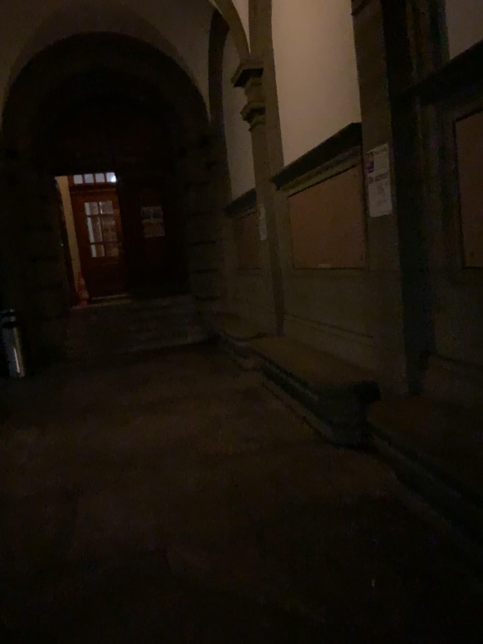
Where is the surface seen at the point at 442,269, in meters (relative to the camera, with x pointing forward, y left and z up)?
(3.04, -1.14, 0.26)

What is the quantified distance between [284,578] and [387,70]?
9.15 ft

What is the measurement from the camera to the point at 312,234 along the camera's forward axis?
4.90 m

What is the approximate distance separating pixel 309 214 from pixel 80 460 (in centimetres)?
286

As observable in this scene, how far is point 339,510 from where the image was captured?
2932mm

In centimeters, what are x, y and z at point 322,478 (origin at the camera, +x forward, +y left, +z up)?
(337, -51, -102)

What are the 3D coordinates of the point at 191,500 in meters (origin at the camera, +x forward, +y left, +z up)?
(3.25, 0.30, -1.12)

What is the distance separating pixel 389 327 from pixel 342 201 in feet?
4.14

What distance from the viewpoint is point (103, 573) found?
8.48ft

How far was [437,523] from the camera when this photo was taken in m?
2.66

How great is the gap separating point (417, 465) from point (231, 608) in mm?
1097

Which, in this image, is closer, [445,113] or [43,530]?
[445,113]

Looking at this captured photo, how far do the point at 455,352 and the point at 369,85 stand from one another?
1684mm

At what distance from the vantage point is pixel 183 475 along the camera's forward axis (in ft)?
11.9

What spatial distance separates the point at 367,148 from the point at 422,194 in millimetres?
534

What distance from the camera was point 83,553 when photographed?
2.79m

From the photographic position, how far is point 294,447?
12.9 feet

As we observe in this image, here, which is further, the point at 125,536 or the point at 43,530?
the point at 43,530

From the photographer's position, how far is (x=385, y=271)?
3629mm

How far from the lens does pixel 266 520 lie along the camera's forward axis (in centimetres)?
291
